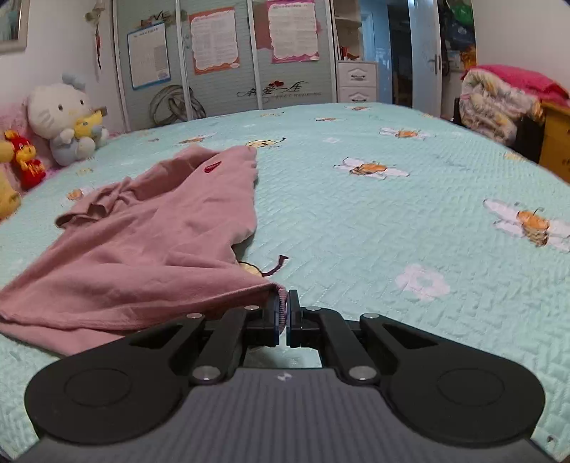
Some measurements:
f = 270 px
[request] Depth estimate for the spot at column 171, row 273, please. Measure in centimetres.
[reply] ~17.9 cm
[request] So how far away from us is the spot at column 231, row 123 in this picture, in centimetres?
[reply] ~112.2 cm
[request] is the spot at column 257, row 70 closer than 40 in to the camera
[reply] No
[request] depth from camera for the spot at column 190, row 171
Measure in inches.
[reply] ~19.1 in
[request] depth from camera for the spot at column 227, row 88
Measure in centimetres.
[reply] ~218.0 cm
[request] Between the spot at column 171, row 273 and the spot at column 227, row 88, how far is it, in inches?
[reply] ~97.0 in
